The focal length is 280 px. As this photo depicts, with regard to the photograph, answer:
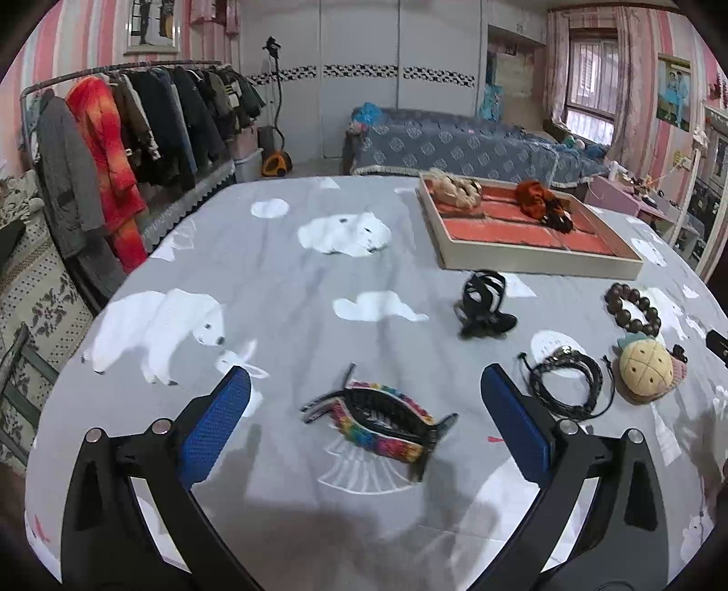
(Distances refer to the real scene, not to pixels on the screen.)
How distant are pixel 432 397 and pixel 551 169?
1962 millimetres

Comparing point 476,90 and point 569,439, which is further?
point 476,90

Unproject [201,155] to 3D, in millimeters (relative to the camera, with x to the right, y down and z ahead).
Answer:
(-1066, -881, 1471)

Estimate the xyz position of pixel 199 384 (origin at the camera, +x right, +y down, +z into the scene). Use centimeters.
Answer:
(-12.2, 7.1, 17.6)

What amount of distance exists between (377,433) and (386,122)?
2.822 m

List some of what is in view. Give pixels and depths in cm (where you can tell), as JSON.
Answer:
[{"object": "rainbow-and-black hair clip", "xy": [382, 418], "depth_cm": 15.3}, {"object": "blue-covered sofa", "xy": [455, 146], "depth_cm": 141.3}, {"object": "orange-black scrunchie", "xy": [542, 205], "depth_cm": 39.1}, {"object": "clothes rack", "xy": [137, 127]}, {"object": "pineapple plush clip", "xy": [646, 368]}, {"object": "wooden bead bracelet", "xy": [633, 309]}]

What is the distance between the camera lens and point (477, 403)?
0.562 feet

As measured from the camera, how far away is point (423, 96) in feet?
9.162

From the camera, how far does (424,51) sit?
7.867 feet

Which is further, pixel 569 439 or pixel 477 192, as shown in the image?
pixel 477 192

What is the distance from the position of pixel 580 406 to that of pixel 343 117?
3.610 meters

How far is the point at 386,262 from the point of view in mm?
296

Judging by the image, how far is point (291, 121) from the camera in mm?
2962

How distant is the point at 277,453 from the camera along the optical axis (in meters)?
0.145

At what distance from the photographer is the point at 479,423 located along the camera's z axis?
6.28 inches

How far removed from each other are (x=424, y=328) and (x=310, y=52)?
3648mm

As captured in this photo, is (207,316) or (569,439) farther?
(207,316)

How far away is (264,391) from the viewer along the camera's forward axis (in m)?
0.178
